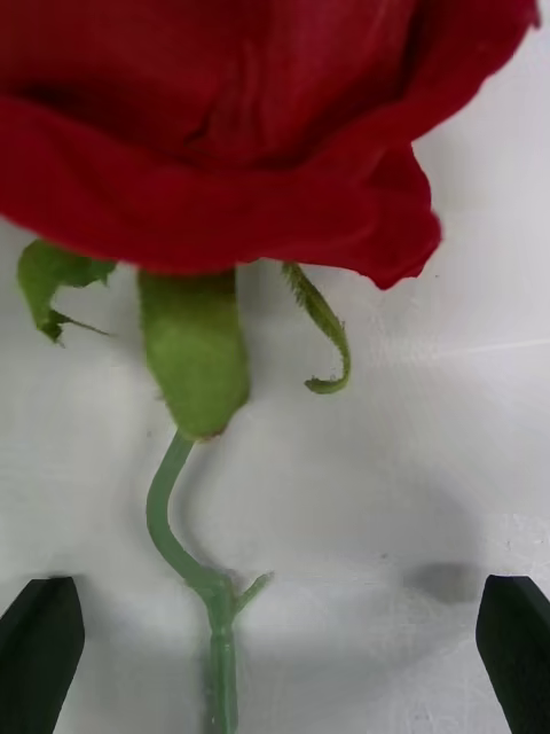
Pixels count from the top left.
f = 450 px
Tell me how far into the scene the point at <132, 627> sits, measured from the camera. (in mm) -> approx. 104mm
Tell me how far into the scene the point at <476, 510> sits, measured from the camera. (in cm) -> approx. 10.3cm
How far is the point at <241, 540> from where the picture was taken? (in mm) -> approx. 101mm
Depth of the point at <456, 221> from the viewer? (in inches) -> approx. 3.6in
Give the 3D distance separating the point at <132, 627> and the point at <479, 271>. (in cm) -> approx. 11.1cm
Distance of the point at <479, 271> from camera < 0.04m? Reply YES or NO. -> NO
